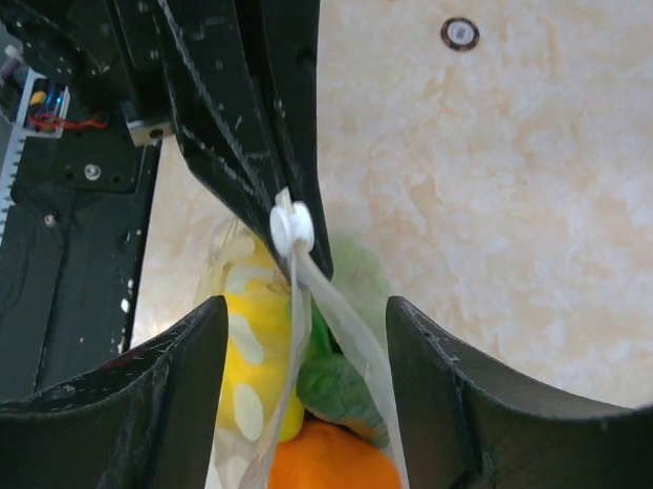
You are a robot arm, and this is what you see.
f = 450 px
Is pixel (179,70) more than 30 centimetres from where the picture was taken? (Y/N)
N
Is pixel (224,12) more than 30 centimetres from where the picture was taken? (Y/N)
N
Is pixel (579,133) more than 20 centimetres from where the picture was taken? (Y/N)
Y
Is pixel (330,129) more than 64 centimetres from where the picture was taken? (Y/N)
N
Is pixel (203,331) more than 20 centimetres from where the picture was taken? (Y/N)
N
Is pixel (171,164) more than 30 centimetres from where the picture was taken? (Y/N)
Y
